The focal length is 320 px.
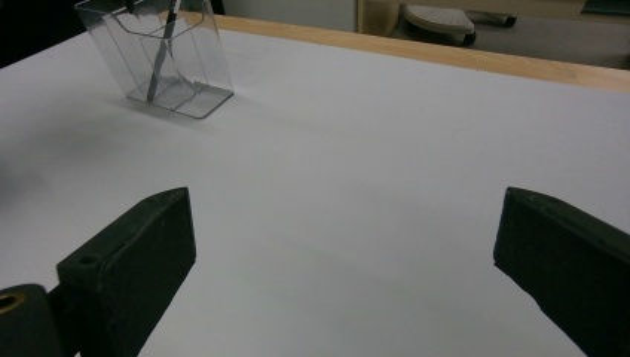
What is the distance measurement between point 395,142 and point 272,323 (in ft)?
0.605

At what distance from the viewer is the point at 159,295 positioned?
77 millimetres

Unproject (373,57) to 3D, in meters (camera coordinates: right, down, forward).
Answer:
(0.075, -0.152, 0.402)

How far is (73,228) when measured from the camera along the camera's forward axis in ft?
0.810

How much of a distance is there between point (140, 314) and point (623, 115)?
0.400 metres

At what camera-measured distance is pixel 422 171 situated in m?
0.263

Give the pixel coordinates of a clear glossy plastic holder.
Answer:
[159, 57]

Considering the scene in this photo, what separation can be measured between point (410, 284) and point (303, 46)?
0.349m

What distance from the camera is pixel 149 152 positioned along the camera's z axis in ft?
0.999

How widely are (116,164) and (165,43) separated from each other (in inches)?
4.63

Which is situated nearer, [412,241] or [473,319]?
[473,319]

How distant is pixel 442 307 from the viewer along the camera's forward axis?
18.7 centimetres

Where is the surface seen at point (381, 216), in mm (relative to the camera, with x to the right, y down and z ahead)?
(49, 27, 235)

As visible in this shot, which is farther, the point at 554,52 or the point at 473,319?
the point at 554,52

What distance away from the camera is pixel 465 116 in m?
0.308

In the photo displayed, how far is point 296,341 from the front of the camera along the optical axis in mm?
179

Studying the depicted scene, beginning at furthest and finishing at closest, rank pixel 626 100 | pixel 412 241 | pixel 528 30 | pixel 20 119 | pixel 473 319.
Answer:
pixel 528 30 → pixel 20 119 → pixel 626 100 → pixel 412 241 → pixel 473 319

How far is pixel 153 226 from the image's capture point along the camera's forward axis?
7.4 centimetres
